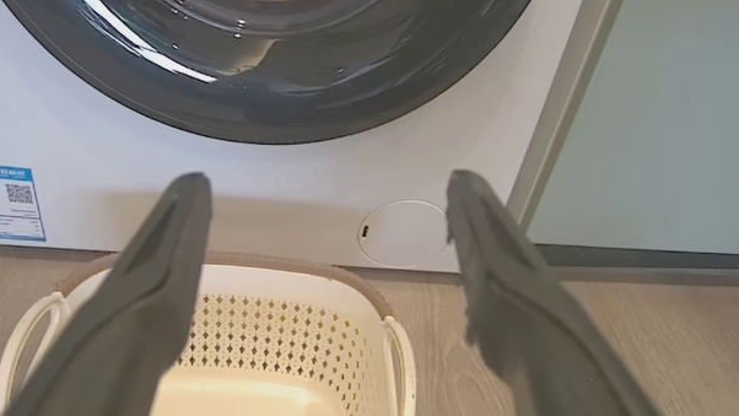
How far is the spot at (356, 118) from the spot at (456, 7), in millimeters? 139 mm
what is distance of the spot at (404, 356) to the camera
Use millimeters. 521 mm
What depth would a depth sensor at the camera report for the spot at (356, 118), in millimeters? 576 mm
